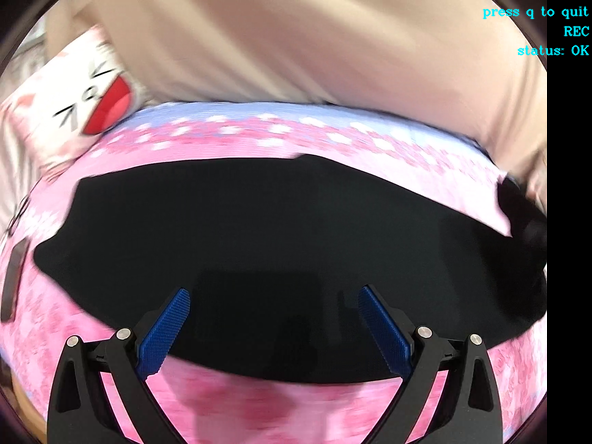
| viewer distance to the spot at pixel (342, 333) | 14.6 cm |
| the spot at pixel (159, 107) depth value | 45.8 cm |
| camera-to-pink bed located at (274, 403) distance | 11.3 cm |
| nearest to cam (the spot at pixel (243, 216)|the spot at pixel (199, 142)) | the spot at pixel (243, 216) |
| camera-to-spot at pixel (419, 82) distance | 26.9 cm |
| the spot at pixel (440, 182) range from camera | 28.1 cm |
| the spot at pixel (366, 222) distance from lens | 21.3 cm |
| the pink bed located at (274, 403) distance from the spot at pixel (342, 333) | 7.6 cm |
